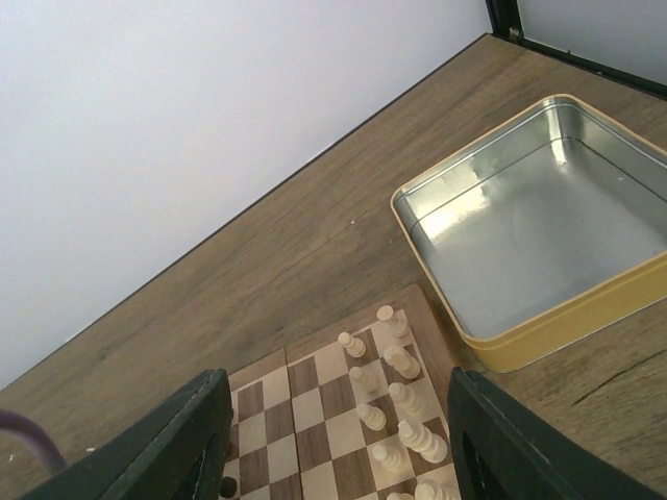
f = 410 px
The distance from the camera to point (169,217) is 64.0 cm.
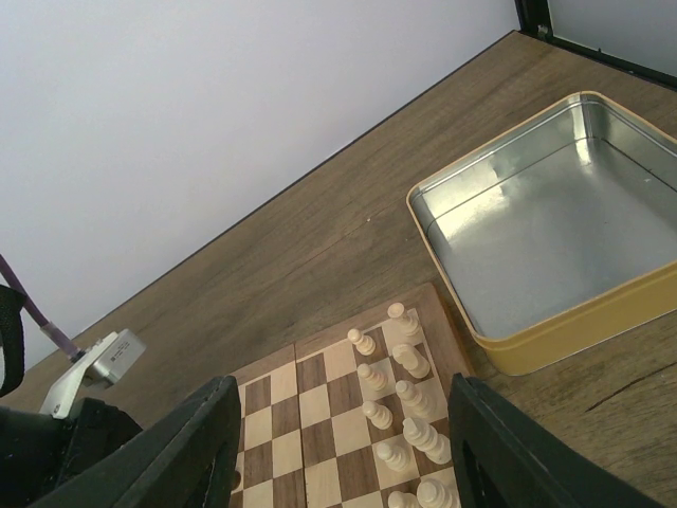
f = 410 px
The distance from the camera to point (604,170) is 35.9 cm.
